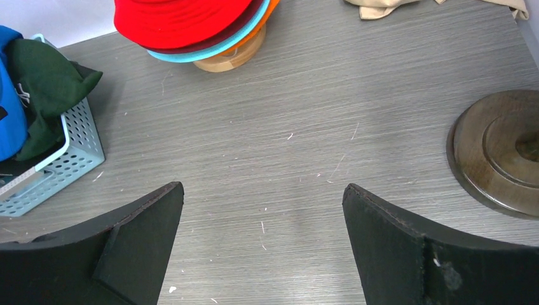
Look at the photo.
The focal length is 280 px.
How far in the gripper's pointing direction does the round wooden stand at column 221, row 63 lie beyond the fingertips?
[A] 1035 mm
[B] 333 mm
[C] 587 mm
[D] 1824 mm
B
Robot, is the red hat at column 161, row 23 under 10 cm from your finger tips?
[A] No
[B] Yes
A
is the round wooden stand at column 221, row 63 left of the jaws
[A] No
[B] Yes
B
